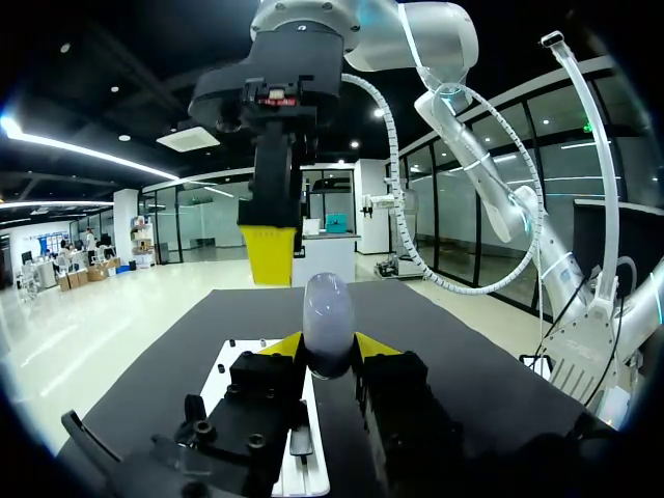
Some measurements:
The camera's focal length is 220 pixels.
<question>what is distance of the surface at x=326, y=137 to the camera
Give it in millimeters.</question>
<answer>about 3863 millimeters</answer>
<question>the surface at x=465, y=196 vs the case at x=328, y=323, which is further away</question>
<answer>the surface at x=465, y=196</answer>
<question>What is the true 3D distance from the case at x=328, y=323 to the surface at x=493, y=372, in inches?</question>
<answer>about 12.3 inches</answer>
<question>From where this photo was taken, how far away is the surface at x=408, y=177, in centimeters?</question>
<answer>about 403.8 centimeters</answer>
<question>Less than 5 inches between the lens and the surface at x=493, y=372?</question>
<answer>no</answer>
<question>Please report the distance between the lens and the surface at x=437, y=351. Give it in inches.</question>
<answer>about 12.7 inches</answer>
